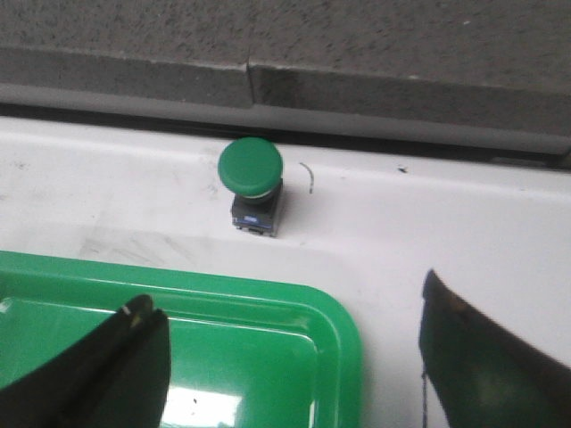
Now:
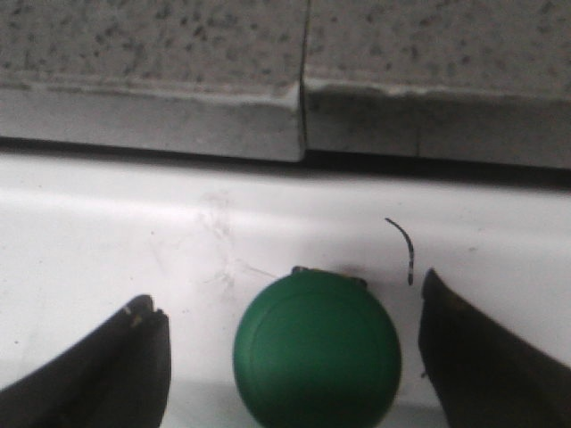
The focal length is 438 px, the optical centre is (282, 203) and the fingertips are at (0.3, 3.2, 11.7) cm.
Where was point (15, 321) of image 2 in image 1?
[93, 206]
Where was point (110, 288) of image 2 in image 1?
[149, 191]
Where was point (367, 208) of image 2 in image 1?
[290, 157]
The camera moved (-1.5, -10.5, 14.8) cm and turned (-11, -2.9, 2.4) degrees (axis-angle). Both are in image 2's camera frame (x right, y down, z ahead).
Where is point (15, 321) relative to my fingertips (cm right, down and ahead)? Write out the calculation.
Match in image 1: (93, 206)
Lens distortion: small
With the camera's turn undone = (93, 206) rotated by (11, 2.9, -2.4) degrees = (115, 129)
Shift in y = 129 − 321 = -192 px
Pixels from centre = 129 − 203 = -74 px
Depth = (focal length × move down − pixels from centre × move ahead) / shift = (438 × (-10.5) − (-74) × 14.8) / (-192) = (-4599 − (-1095.2)) / (-192) = -3503.8 / (-192) = 18.2 cm
Right of the camera = (x − centre x) × depth / focal length = (15 − 282) × 18.2 / 438 = -11.1 cm
Down from the camera = (y − centre y) × depth / focal length = (321 − 203) × 18.2 / 438 = 4.9 cm
From the fingertips = (right, down, depth) − fingertips = (-11.1, 4.9, 18.2) − (0.3, 3.2, 11.7) = (-11.4, 1.7, 6.5) cm
Would the fingertips close on that exact spot? no
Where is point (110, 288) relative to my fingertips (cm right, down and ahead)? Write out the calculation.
Match in image 1: (149, 191)
Lens distortion: small
With the camera's turn undone = (149, 191) rotated by (11, 2.9, -2.4) degrees = (168, 111)
Shift in y = 111 − 288 = -177 px
Pixels from centre = 111 − 203 = -92 px
Depth = (focal length × move down − pixels from centre × move ahead) / shift = (438 × (-10.5) − (-92) × 14.8) / (-177) = (-4599 − (-1361.6)) / (-177) = -3237.4 / (-177) = 18.3 cm
Right of the camera = (x − centre x) × depth / focal length = (110 − 282) × 18.3 / 438 = -7.2 cm
Down from the camera = (y − centre y) × depth / focal length = (288 − 203) × 18.3 / 438 = 3.6 cm
From the fingertips = (right, down, depth) − fingertips = (-7.2, 3.6, 18.3) − (0.3, 3.2, 11.7) = (-7.5, 0.4, 6.6) cm
Would the fingertips close on that exact spot? no
